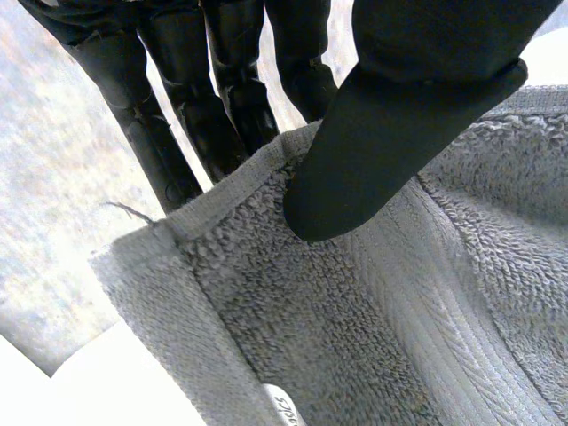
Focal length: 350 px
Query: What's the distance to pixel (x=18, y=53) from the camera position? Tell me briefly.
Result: Roughly 47.0 centimetres.
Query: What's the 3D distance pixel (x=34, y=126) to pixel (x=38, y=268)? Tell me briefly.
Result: Looks like 21.5 centimetres.
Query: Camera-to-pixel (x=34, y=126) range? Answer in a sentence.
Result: That's 49.4 centimetres.
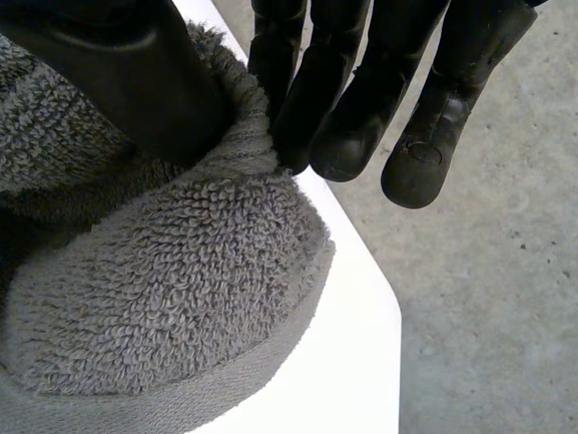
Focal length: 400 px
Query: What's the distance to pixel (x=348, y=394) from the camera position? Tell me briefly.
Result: Roughly 37.1 centimetres.
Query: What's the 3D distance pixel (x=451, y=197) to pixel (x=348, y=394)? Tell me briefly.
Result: Looks like 36.1 centimetres.
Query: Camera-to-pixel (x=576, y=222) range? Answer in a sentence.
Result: That's 56.8 centimetres.
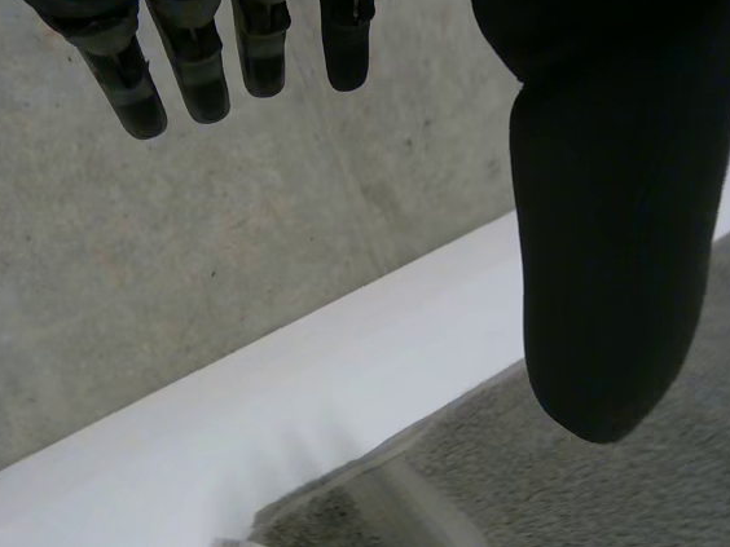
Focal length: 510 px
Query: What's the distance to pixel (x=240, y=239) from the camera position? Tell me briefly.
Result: Roughly 62.9 centimetres.
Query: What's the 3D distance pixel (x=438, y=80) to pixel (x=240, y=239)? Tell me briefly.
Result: Looks like 34.7 centimetres.
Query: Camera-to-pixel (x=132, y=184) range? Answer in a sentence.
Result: That's 57.7 centimetres.
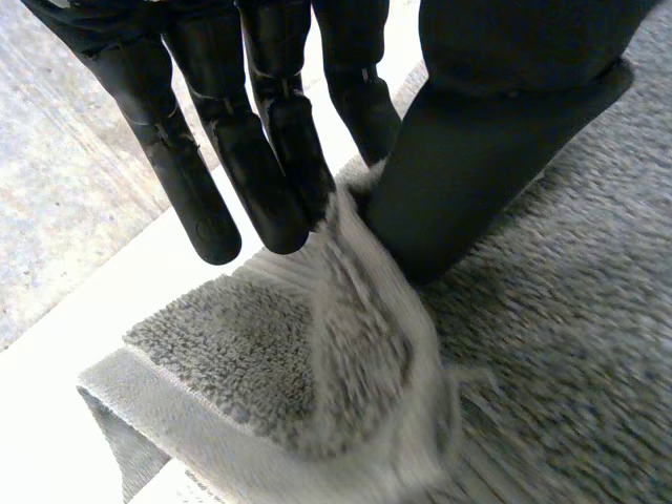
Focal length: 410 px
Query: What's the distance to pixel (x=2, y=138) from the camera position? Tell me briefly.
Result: Roughly 44.7 centimetres.
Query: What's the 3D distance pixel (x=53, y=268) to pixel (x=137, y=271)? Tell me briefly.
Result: Looks like 11.0 centimetres.
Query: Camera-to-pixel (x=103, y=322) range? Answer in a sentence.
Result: That's 42.1 centimetres.
